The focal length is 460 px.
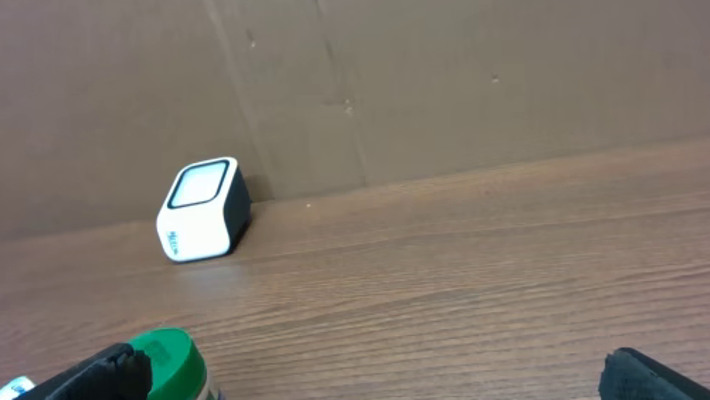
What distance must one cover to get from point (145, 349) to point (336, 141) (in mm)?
402

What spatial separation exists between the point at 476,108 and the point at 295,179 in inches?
11.01

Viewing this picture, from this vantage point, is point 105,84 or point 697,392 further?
point 105,84

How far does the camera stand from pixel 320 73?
60.3cm

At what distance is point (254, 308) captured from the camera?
46.0 cm

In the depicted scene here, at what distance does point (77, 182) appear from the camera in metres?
0.789

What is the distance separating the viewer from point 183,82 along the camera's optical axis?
25.83 inches

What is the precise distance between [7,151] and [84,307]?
1.330 feet

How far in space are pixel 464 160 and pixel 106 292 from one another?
0.479m

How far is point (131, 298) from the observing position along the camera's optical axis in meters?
0.546

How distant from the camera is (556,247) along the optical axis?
41.6 centimetres

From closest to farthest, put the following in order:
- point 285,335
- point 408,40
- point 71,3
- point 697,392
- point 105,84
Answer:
point 697,392 → point 285,335 → point 408,40 → point 71,3 → point 105,84

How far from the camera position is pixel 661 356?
284 millimetres

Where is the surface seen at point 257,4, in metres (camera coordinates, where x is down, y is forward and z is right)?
(-0.243, 0.581, -0.121)

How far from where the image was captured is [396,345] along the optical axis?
0.361m

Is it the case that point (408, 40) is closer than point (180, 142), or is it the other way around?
point (408, 40)

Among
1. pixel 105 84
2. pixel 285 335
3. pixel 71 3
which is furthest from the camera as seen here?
pixel 105 84

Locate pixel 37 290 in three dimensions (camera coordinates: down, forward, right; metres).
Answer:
(0.120, 0.638, -0.423)

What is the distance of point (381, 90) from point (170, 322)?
0.366 m

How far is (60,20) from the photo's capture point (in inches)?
25.80

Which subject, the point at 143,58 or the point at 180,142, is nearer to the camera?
the point at 143,58

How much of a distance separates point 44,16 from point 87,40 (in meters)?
0.064

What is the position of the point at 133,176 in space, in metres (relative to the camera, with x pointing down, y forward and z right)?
(-0.037, 0.755, -0.351)
